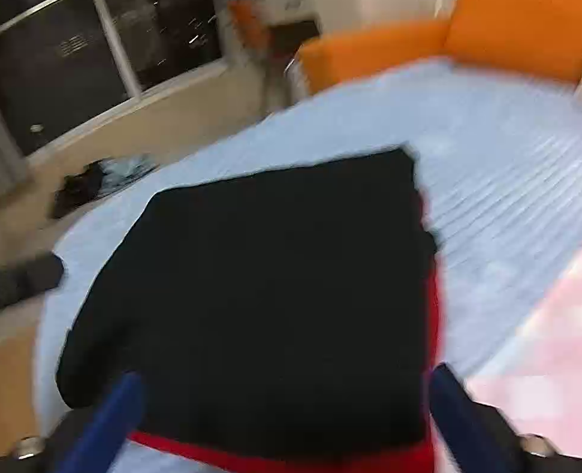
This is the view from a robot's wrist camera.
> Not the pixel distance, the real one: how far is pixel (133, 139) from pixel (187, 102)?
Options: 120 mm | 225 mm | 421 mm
421 mm
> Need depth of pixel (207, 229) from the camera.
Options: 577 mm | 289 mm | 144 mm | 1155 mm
289 mm
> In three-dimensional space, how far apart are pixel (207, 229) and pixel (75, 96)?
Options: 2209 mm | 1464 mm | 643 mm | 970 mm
2209 mm
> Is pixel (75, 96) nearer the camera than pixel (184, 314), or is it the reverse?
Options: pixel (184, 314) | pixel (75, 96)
pixel (184, 314)
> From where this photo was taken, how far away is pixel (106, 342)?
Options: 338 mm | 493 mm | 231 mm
231 mm
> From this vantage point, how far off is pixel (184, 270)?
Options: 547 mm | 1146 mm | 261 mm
261 mm
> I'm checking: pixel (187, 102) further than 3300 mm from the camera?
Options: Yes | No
No
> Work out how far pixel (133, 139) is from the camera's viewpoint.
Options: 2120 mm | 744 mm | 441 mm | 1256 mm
2120 mm
